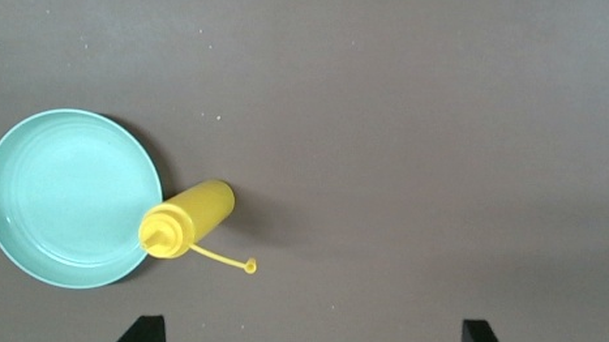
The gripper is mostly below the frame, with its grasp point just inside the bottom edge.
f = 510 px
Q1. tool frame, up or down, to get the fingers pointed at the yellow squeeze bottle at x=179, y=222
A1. down

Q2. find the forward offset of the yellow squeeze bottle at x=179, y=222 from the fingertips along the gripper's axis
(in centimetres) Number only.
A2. 25.4

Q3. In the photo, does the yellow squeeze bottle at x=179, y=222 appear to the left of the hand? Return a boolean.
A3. true

